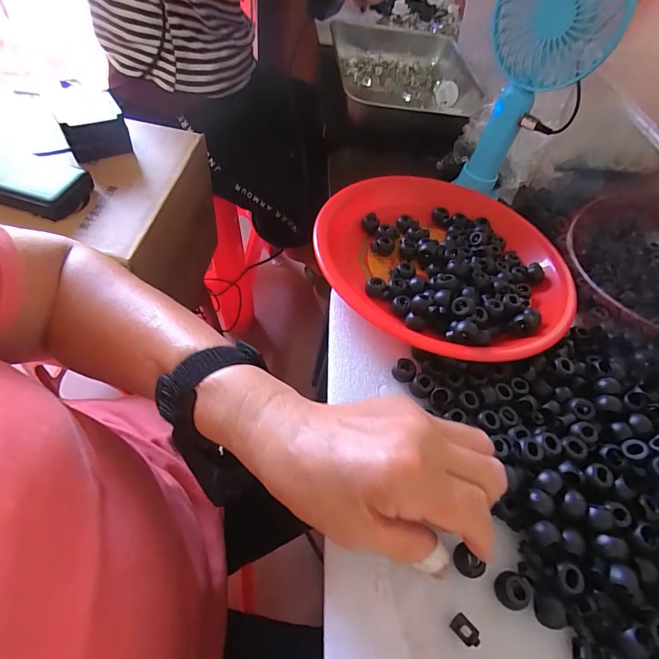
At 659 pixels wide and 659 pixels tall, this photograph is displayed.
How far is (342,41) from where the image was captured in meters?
0.584

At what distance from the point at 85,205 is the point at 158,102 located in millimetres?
348

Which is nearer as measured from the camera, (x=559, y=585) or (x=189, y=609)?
(x=559, y=585)

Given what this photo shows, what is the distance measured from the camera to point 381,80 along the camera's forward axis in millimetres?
603

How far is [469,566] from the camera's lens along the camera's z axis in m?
0.219

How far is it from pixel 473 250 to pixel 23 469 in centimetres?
36.4

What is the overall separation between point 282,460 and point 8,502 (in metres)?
0.118

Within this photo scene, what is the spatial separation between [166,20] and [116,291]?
57.0 cm

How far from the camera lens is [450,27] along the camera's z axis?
700 mm

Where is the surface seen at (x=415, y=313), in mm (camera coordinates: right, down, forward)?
(68, -13, 305)

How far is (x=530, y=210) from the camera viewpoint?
1.467ft

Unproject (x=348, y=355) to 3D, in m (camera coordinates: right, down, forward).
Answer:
(0.014, 0.020, 0.295)

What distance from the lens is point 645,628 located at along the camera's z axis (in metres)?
0.200

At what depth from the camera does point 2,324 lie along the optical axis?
0.229 metres

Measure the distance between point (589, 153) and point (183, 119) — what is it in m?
0.652

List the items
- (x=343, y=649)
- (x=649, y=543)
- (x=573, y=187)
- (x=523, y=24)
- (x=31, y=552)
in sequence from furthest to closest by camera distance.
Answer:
(x=573, y=187), (x=523, y=24), (x=649, y=543), (x=343, y=649), (x=31, y=552)

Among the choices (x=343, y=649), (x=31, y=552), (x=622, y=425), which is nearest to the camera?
(x=31, y=552)

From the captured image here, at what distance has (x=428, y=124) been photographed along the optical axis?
0.473m

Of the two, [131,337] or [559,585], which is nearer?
[559,585]

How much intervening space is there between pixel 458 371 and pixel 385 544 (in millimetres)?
142

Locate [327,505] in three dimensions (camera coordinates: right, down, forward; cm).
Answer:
(-0.1, 8.3, 18.3)

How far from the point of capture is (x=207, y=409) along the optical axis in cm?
21.8
